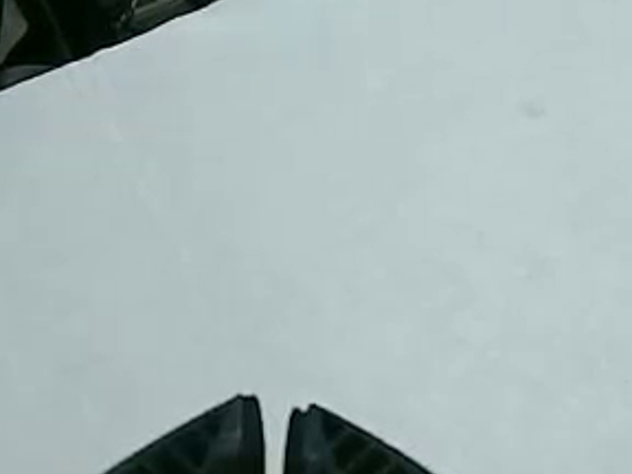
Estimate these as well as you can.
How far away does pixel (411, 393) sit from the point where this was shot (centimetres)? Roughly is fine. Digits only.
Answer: 28
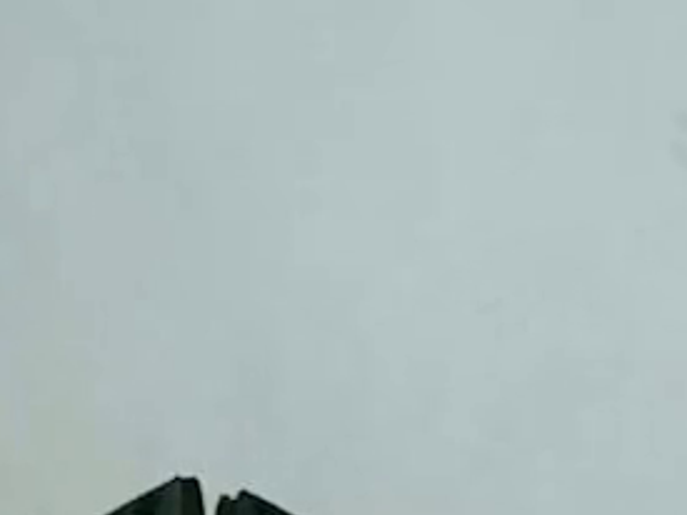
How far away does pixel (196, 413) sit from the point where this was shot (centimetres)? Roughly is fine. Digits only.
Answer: 28
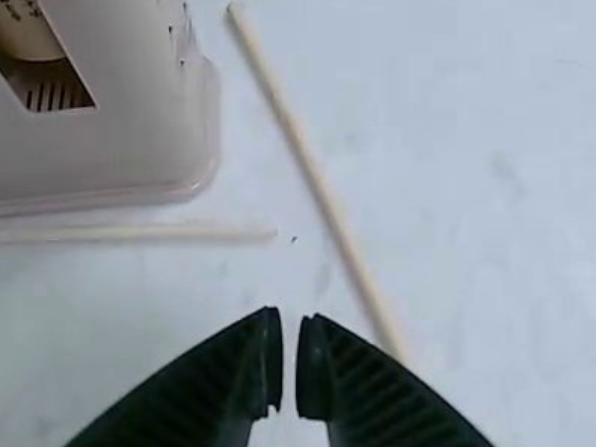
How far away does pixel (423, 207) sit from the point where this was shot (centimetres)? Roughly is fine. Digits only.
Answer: 25
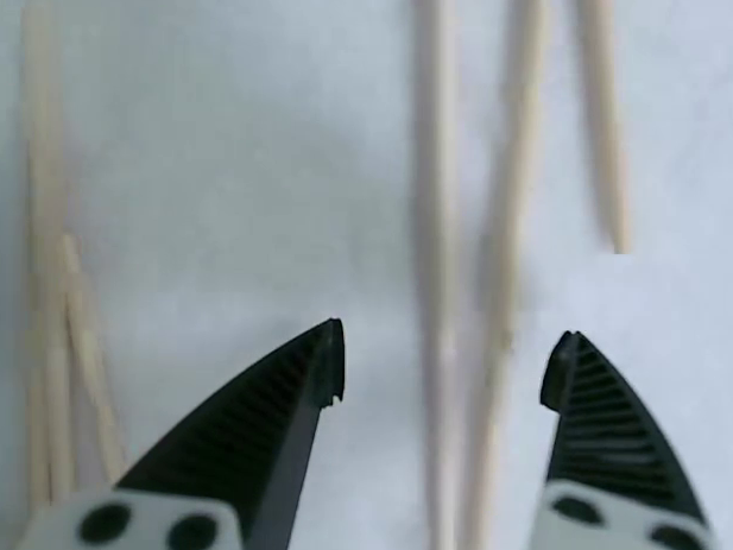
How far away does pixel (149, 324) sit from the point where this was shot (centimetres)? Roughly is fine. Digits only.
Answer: 14
